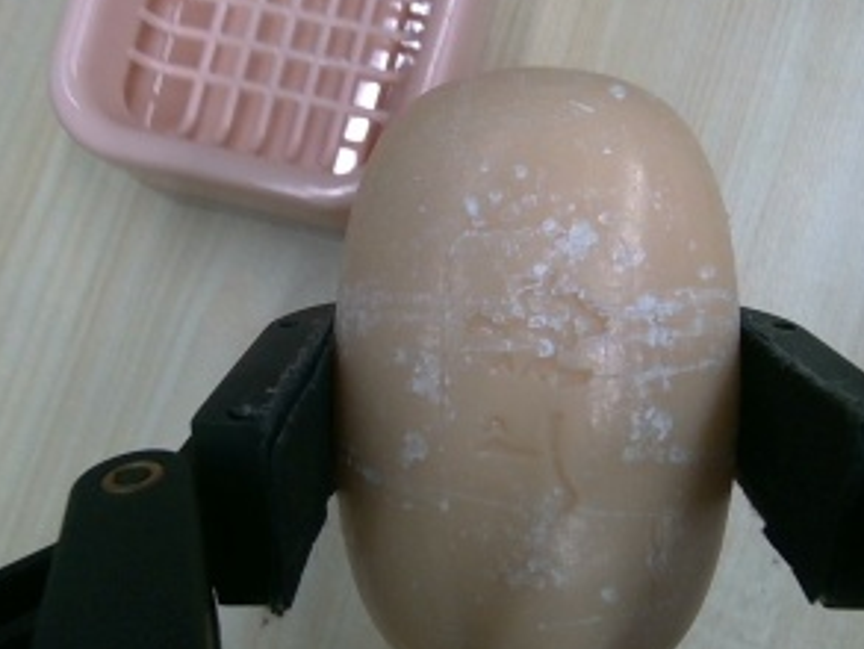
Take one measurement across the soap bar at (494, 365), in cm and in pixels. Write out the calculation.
Physical size ≈ 5.1 cm
Edges: (340, 365), (735, 365)
Apparent size = 735 - 340 = 395 px
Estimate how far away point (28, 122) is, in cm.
16.8
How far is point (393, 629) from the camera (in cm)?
8.0
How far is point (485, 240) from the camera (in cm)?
7.5
